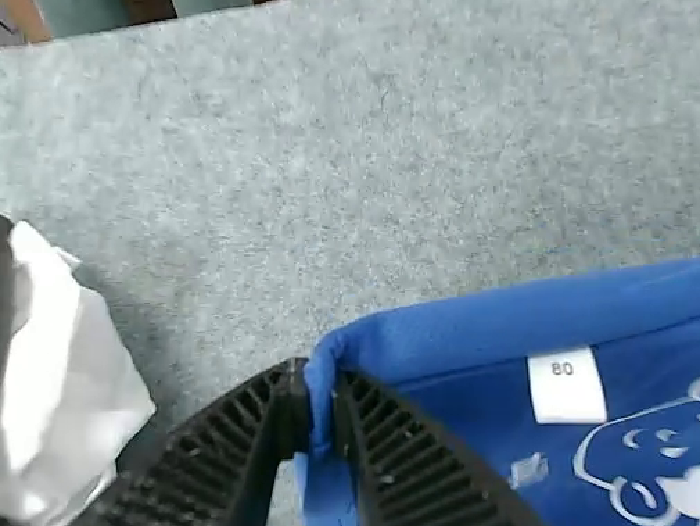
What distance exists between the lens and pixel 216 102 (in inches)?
14.11

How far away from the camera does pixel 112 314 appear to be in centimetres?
33.1

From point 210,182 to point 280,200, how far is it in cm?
4.1

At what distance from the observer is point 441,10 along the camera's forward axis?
0.370 m

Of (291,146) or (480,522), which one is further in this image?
(291,146)

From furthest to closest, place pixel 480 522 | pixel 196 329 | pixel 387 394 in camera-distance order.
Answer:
pixel 196 329
pixel 387 394
pixel 480 522

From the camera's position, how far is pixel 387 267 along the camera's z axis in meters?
0.334

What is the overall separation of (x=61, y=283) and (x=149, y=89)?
0.478ft

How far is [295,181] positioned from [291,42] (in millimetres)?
87

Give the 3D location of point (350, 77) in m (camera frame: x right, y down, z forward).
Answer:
(0.000, -0.107, 0.361)

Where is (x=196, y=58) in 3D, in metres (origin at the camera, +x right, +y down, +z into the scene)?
(-0.090, -0.119, 0.365)

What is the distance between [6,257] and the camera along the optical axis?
0.869 ft

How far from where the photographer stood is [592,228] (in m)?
0.338

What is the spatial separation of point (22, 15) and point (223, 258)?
1034 millimetres

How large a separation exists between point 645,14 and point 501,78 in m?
0.094

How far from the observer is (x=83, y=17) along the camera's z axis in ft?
2.985

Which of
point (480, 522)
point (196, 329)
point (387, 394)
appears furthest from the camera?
point (196, 329)

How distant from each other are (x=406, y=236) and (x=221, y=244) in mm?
100

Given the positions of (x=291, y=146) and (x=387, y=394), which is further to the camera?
(x=291, y=146)

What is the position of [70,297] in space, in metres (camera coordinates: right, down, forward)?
(-0.116, 0.014, 0.261)

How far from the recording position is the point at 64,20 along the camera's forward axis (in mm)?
905

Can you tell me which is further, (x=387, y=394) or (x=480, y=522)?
(x=387, y=394)

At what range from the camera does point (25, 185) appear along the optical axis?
348mm
